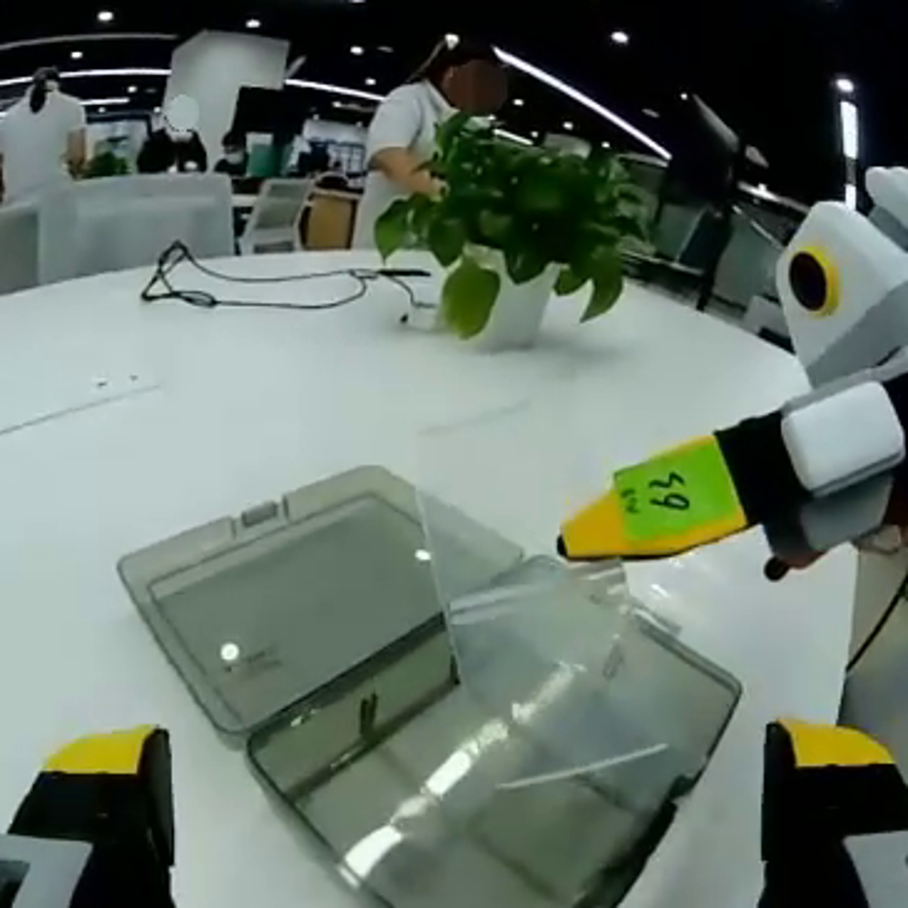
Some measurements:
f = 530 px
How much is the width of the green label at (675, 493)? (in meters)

0.019 m

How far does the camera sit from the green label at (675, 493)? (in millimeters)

124 mm

